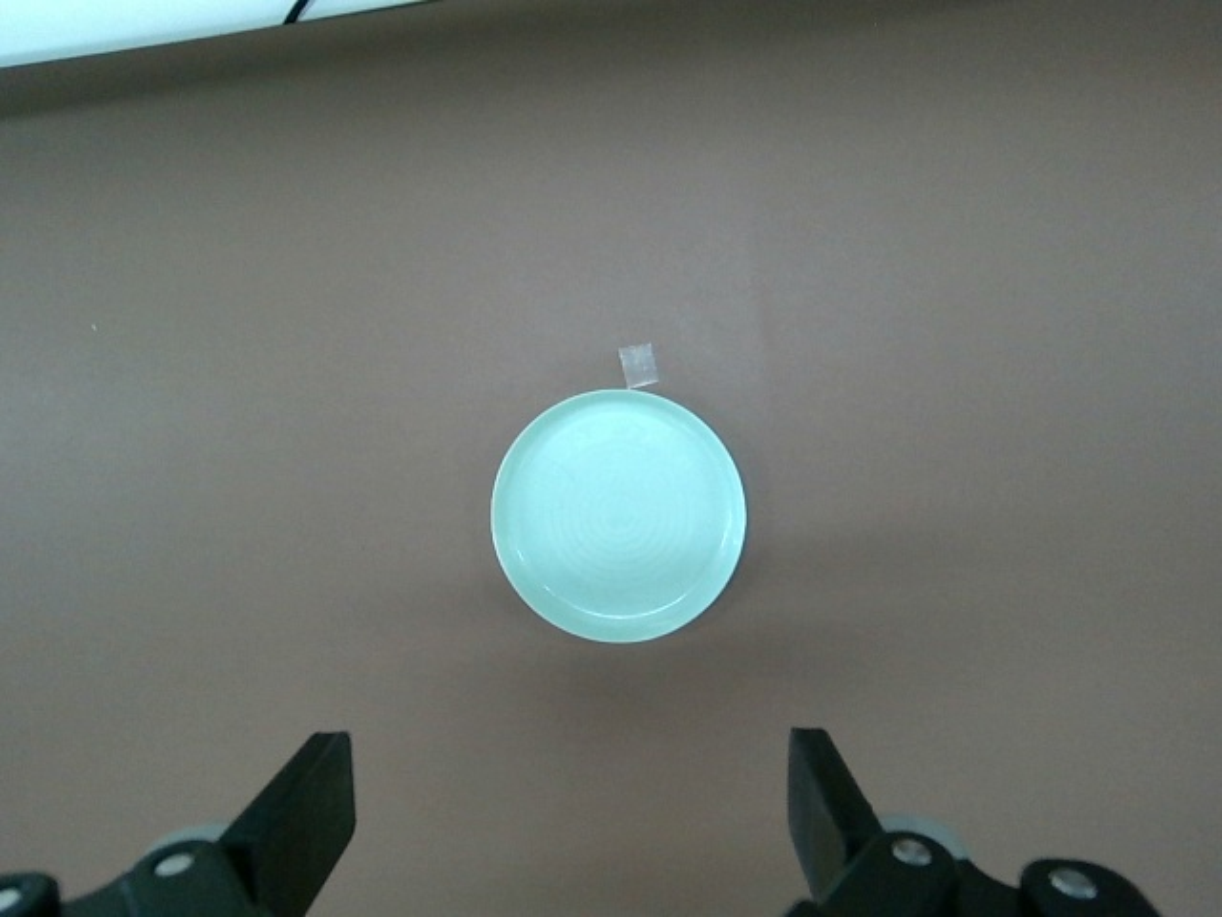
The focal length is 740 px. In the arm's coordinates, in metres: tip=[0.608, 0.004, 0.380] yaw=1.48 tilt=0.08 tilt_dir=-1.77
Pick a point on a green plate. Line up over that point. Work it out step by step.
Green plate: at (617, 491)
Where the gripper would land: (644, 509)
Offset right in the image ≈ -0.019 m
Offset up in the image ≈ 0.013 m
Image right, in the arm's axes = (cos(yaw), sin(yaw)) = (cos(1.48), sin(1.48)) = (0.091, 0.996)
Image up, in the arm's axes = (-sin(yaw), cos(yaw)) = (-0.996, 0.091)
Move = offset right · image right + offset up · image up = -0.019 · (0.091, 0.996) + 0.013 · (-0.996, 0.091) = (-0.015, -0.018) m
Target = tip + move = (0.608, 0.004) + (-0.015, -0.018) = (0.593, -0.014) m
Length of the move = √((-0.015)² + (-0.018)²) = 0.023 m
Already lined up (within 0.02 m)? 0.023 ≥ 0.02, so no
